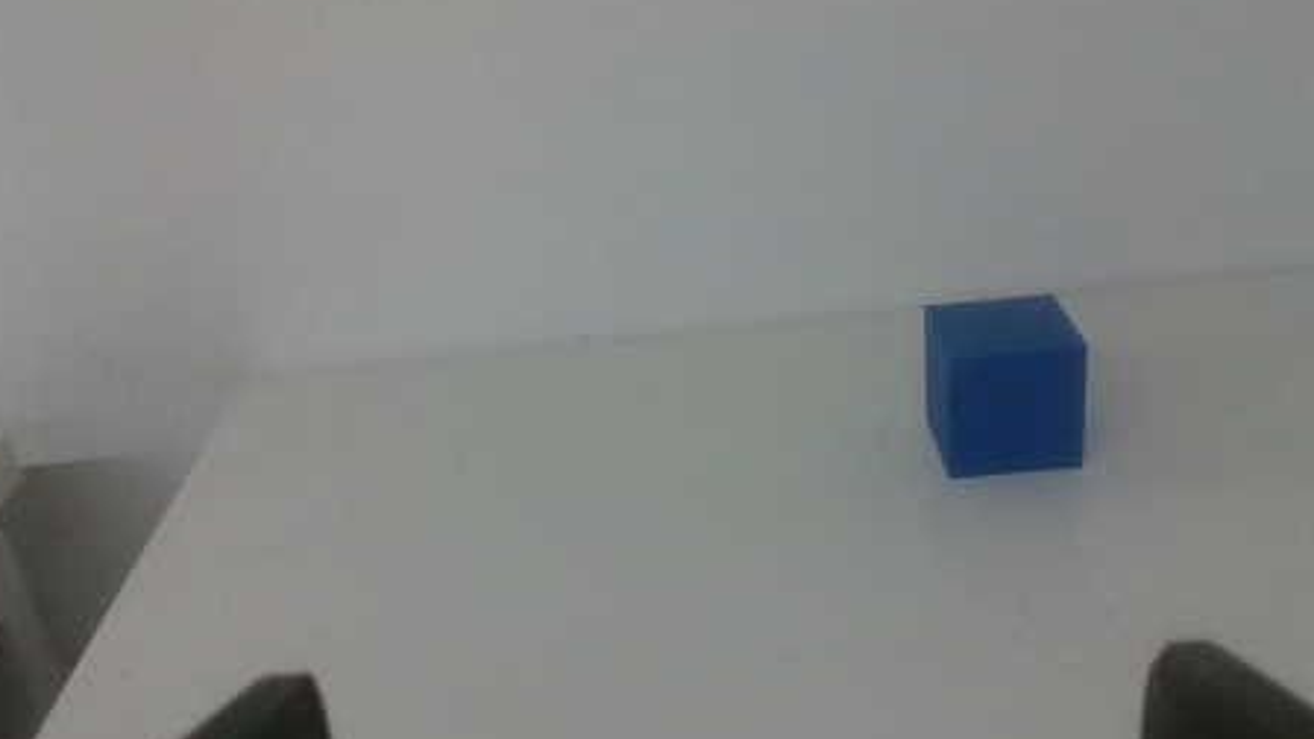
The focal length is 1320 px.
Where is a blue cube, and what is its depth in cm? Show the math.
Position in the image: (1004, 341)
Edge pixels: (1004, 301), (1011, 471)
Size in the image = √((1011 − 1004)² + (471 − 301)²) = 170 px
Physical size ≈ 6.6 cm
Distance from the camera = focal length × physical size ÷ size in the image = 1320 × 6.6 ÷ 170 = 51.2 cm
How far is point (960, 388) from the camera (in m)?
0.478
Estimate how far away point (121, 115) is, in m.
0.581
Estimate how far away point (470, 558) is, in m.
0.478
